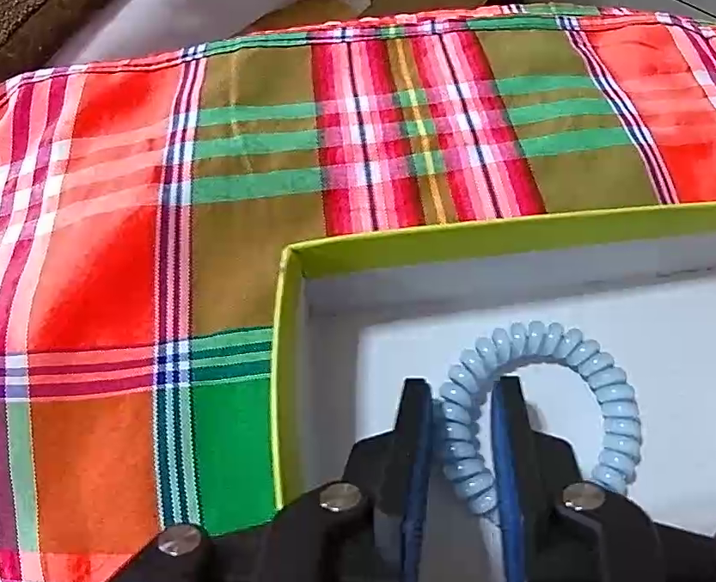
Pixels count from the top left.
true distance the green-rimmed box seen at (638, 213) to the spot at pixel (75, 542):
17.2 centimeters
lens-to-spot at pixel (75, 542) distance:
11.5 centimeters
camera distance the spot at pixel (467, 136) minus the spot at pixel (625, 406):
4.6 centimeters
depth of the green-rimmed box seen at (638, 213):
12.0 centimeters
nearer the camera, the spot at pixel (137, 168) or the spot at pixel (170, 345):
The spot at pixel (170, 345)
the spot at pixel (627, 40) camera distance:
19.0 centimeters
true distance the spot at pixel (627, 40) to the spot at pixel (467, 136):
10.1 centimeters
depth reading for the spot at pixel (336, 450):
12.5 centimeters
